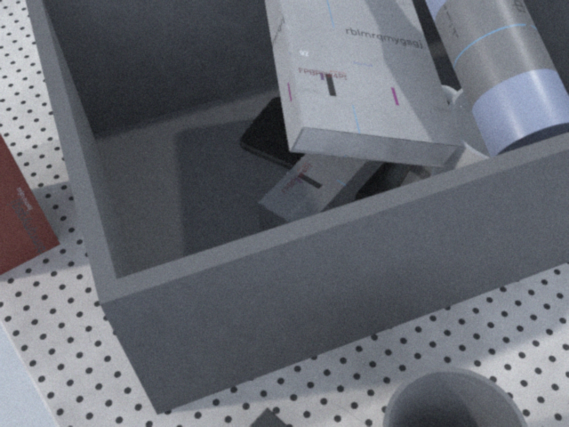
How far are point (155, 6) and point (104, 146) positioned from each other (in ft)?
0.482

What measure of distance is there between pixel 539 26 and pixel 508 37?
0.137 metres

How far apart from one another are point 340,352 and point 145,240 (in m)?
0.192

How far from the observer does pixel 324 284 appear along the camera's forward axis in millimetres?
415

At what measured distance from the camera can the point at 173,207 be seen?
1.913 ft

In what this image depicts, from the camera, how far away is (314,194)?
54.0 cm

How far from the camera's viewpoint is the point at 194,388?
465 millimetres

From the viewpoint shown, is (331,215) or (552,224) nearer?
(331,215)

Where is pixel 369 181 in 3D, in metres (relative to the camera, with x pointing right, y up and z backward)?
(0.076, 0.028, -0.586)

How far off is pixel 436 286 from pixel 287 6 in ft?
0.782

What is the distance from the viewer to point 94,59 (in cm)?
57.1

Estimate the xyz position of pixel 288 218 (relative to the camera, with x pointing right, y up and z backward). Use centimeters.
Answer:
(0.3, -0.4, -52.6)

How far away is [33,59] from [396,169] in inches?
16.08

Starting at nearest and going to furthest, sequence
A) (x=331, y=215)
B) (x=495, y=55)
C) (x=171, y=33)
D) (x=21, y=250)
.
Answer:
(x=331, y=215) < (x=495, y=55) < (x=21, y=250) < (x=171, y=33)

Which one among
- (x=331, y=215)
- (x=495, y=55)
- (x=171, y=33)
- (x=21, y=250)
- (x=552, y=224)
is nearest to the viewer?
(x=331, y=215)

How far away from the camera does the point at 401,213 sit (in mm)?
381

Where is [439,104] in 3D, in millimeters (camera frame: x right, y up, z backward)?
(117, 82, -494)

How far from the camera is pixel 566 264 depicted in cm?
54.5

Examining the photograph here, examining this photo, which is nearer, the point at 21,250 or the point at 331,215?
the point at 331,215

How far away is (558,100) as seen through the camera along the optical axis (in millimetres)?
419

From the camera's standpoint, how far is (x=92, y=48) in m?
0.561

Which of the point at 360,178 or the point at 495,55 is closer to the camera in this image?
the point at 495,55

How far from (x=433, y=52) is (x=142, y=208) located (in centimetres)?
34.9
